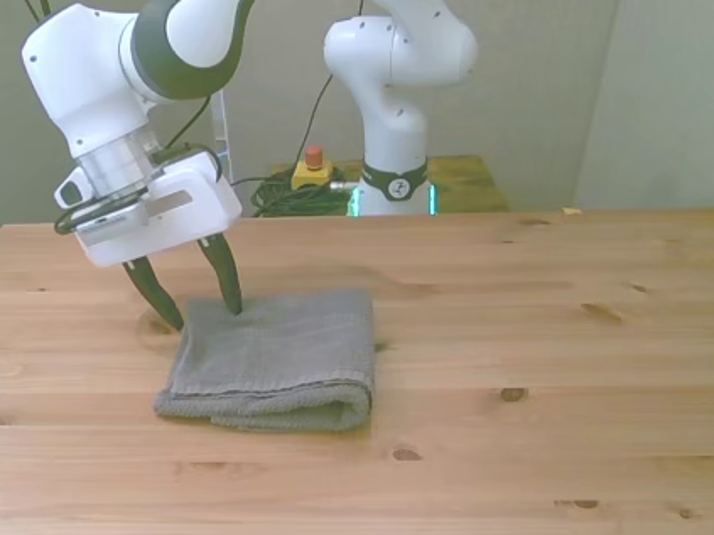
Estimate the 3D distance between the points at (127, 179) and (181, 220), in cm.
6.7
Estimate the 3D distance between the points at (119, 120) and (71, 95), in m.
0.05
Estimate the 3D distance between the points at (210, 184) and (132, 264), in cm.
15.6
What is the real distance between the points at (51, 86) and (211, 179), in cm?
17.3
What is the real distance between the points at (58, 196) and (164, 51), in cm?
22.1
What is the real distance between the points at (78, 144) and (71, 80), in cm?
6.2
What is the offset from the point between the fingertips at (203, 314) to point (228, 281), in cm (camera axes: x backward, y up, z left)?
3.6, 4.0, -3.3
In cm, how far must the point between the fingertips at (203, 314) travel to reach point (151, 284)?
6.9
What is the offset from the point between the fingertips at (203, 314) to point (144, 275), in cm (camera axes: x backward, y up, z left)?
1.1, 4.5, 6.5
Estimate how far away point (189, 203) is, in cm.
67.0
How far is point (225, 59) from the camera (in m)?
0.61
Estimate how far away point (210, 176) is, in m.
0.66
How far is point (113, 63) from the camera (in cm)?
65.5
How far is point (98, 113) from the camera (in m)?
0.64
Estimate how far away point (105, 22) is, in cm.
65.8
